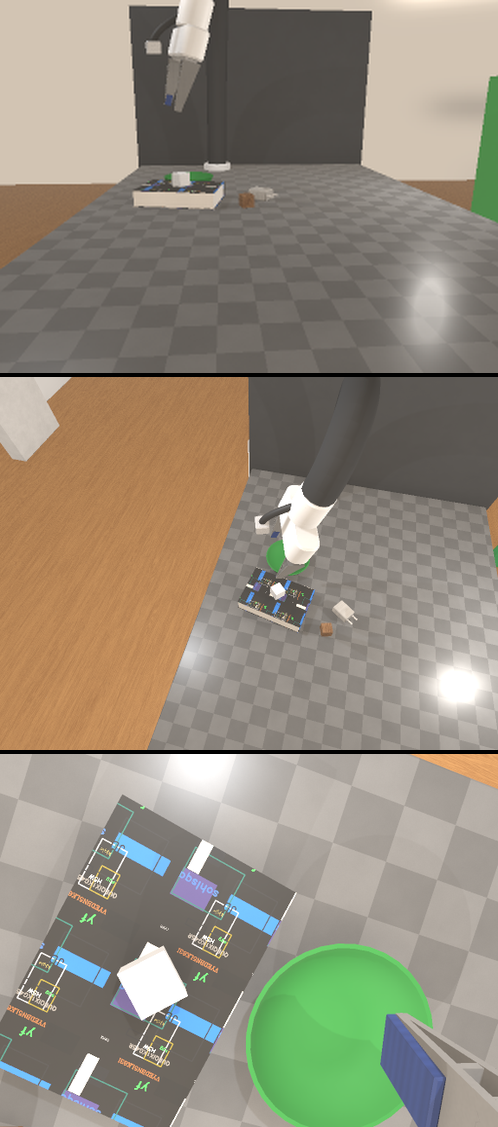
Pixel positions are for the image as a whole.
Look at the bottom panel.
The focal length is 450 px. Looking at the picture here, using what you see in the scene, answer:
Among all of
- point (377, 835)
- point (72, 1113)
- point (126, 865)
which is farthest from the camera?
point (377, 835)

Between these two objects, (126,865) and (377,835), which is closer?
(126,865)

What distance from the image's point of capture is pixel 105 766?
0.934 ft

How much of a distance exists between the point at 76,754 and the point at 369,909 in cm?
22.3

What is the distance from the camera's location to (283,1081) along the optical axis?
1.032ft

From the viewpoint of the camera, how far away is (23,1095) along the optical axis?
0.29 m

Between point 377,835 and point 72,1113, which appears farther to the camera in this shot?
point 377,835

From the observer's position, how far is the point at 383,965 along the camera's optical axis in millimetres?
309

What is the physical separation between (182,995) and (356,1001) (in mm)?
140

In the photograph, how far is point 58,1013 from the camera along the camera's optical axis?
0.26m

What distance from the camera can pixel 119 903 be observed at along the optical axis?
261 mm

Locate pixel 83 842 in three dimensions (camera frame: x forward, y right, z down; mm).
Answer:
(286, -107, -64)

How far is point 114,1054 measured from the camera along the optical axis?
26.8 cm

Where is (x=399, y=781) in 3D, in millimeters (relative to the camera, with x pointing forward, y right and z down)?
(325, 105, -112)

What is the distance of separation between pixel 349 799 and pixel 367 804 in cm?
1.4

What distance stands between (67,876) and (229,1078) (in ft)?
0.58

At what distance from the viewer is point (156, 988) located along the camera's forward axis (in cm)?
24.2
